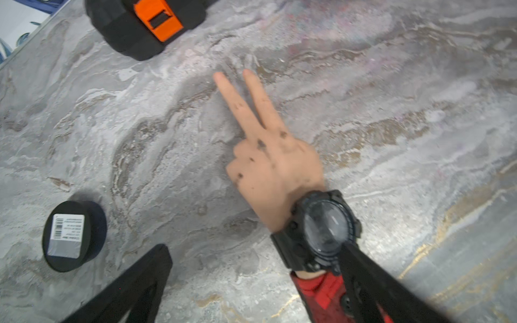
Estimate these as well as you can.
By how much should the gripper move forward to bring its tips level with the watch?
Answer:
30 mm
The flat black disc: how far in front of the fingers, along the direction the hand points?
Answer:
97 mm
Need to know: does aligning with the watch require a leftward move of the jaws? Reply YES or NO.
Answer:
NO
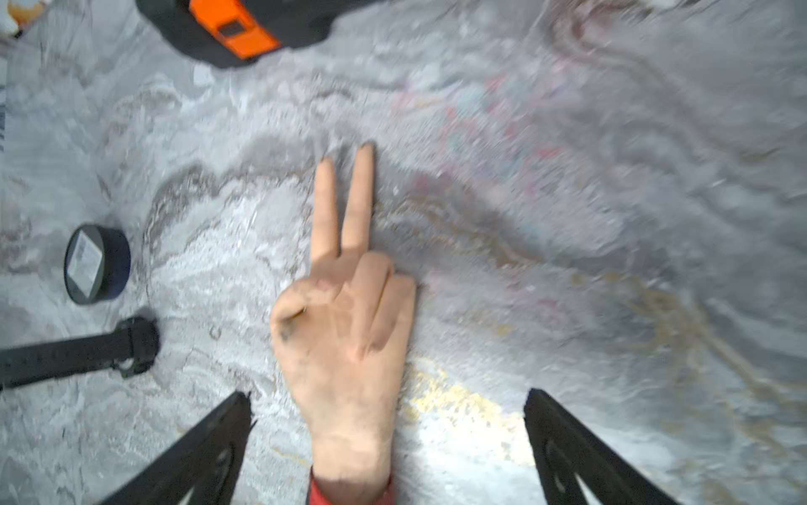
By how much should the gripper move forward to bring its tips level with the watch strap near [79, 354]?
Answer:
107 mm
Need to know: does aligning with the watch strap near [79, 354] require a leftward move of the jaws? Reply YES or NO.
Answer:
YES
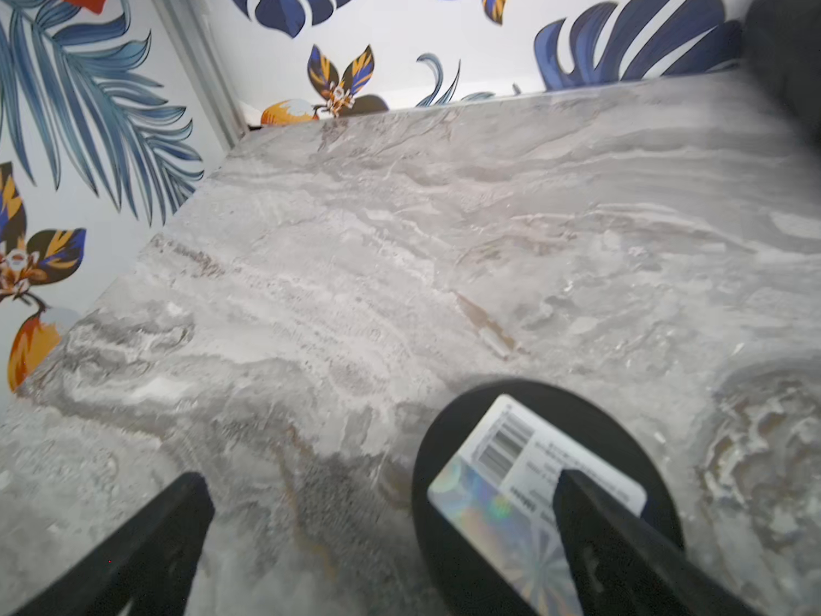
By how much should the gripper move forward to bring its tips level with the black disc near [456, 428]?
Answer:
41 mm
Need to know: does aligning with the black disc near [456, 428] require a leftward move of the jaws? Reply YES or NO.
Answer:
NO
